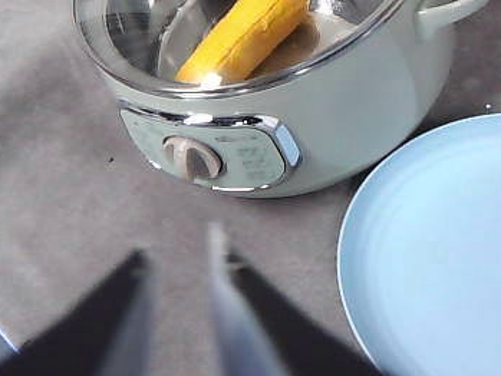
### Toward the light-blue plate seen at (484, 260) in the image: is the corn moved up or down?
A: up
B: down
B: down

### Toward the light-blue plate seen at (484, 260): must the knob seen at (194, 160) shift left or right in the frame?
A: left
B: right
B: right

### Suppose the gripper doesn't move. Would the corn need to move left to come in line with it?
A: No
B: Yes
B: Yes

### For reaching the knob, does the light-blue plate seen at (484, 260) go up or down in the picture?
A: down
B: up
B: up

